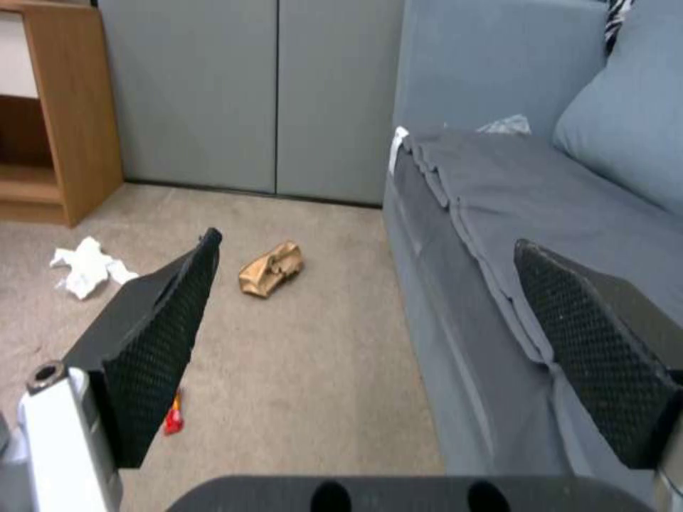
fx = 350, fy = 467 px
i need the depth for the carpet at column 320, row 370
27.1 in
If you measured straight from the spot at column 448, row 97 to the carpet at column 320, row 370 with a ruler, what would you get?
27.8 in
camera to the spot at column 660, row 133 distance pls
23.6 in
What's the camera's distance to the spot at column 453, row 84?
39.4 in
